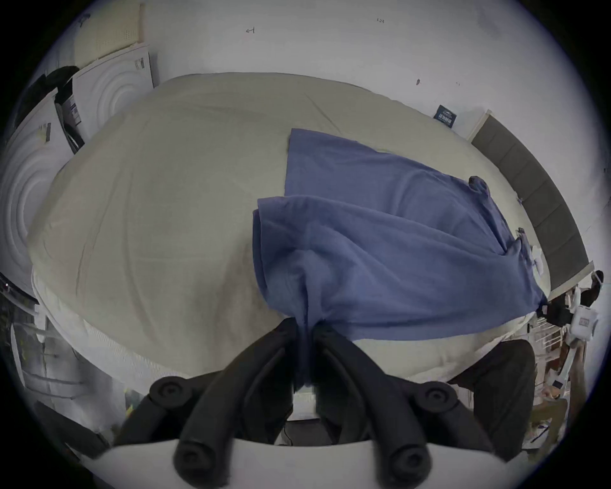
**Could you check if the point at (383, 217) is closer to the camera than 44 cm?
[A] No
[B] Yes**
[B]

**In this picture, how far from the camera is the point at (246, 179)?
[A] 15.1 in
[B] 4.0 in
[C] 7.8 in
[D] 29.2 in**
[C]

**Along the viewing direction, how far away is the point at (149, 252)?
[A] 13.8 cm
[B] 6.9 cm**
[A]

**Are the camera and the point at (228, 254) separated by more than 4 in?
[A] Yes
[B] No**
[A]

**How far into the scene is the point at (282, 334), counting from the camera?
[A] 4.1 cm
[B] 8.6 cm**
[B]

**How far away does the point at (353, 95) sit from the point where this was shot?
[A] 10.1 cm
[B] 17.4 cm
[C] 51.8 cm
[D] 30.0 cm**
[C]

